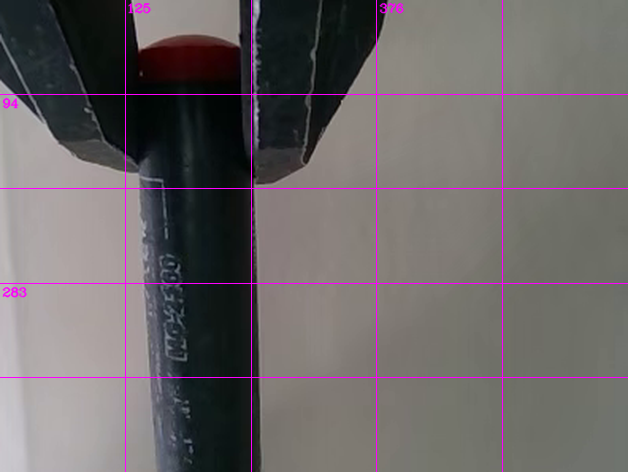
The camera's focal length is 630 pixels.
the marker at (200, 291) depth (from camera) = 9 cm.
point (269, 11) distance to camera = 6 cm.
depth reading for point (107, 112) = 8 cm.
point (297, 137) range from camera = 8 cm.
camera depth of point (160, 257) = 9 cm.
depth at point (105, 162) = 9 cm.
